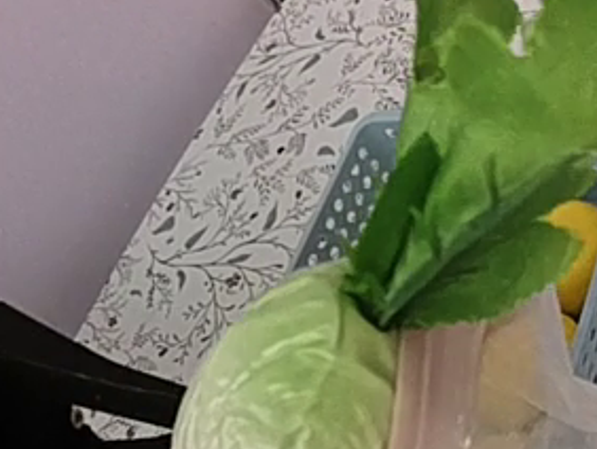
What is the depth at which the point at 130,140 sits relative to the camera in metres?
0.830

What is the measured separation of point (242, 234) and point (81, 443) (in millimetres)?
485

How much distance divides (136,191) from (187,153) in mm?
84

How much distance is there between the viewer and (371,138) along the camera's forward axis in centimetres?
51.8

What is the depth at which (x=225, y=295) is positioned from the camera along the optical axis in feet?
2.093

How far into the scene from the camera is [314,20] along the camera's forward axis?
2.664 feet

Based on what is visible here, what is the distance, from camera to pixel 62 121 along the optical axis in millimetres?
766

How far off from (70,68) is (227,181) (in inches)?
8.88

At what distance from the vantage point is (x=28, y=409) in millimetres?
179

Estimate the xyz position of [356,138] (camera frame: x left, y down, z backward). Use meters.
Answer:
(-0.041, -0.061, -0.514)

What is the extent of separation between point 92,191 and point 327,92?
0.956ft

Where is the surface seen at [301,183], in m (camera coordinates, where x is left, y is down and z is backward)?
(-0.003, -0.038, -0.660)

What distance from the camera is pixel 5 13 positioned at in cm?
70.6

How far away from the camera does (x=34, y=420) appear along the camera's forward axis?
0.592ft

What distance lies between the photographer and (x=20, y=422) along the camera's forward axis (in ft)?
0.596

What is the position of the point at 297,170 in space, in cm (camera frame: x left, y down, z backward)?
(0.1, -5.0, -67.3)

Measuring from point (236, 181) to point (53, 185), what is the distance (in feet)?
0.693

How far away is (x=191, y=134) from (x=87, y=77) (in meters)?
0.157
